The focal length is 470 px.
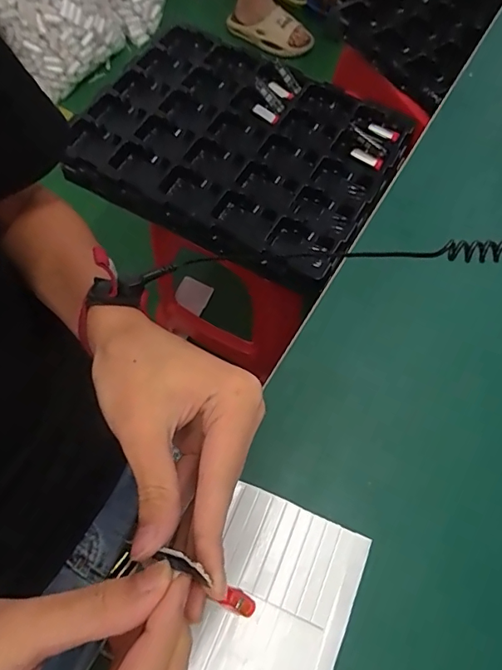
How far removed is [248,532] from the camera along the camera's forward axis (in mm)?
258

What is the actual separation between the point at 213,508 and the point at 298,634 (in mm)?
96

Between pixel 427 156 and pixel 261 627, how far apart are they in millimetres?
475

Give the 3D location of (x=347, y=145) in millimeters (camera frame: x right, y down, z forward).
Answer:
(144, -280, 704)

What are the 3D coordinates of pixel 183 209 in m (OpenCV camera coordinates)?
(-0.089, -0.166, 0.624)

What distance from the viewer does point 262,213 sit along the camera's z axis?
2.176ft

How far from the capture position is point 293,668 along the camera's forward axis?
0.231m

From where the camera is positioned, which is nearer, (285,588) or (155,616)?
(155,616)

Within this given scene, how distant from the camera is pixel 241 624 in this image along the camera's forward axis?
243 mm

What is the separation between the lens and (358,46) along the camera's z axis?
0.813 m

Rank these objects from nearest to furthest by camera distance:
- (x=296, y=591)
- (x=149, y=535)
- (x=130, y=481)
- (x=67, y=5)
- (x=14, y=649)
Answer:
(x=14, y=649) < (x=149, y=535) < (x=296, y=591) < (x=130, y=481) < (x=67, y=5)

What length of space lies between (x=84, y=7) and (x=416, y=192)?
4.139 feet

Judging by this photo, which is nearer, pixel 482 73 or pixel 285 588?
pixel 285 588

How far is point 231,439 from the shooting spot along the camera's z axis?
0.692 ft

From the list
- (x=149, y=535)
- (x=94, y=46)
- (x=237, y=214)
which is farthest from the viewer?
(x=94, y=46)

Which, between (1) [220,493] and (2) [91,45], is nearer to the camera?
(1) [220,493]

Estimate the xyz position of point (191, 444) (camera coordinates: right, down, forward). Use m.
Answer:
(-0.032, 0.059, 0.258)

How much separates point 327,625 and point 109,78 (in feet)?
5.499

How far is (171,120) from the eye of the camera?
70.8 centimetres

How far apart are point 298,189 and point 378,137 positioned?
17.1 cm

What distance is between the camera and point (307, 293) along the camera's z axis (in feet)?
1.960

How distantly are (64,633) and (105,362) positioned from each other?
0.385 feet

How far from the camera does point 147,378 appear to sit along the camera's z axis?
22.4cm
